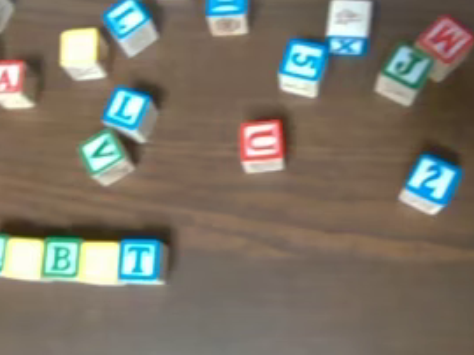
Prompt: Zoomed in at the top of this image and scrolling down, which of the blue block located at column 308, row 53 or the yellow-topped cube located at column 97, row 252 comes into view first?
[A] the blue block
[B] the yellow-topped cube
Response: A

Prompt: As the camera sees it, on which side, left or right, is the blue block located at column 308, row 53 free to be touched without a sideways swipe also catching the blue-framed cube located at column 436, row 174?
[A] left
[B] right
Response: A

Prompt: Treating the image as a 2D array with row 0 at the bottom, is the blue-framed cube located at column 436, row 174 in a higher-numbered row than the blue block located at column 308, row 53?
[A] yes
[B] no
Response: B

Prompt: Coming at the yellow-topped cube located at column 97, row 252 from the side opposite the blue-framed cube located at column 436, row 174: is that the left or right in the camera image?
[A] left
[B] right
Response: A

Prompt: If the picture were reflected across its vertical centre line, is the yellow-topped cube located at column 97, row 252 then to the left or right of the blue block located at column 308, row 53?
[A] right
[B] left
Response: A

